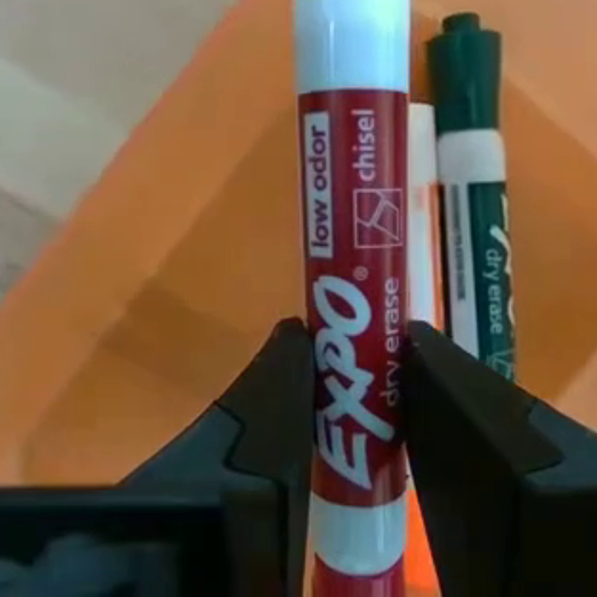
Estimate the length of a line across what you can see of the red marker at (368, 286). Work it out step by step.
Physical span ≈ 1.5 cm
Opposite edges: (306, 286), (405, 286)
Apparent span = 405 − 306 = 99 px
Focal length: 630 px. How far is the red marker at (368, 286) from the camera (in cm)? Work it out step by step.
Depth = focal length × physical span / apparent span = 630 × 1.5 / 99 = 9.5 cm
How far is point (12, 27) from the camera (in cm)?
15.8
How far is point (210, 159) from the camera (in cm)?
16.2
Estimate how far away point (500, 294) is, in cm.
14.9
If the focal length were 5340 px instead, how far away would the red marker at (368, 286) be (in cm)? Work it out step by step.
Depth = focal length × physical span / apparent span = 5340 × 1.5 / 99 = 80.9 cm
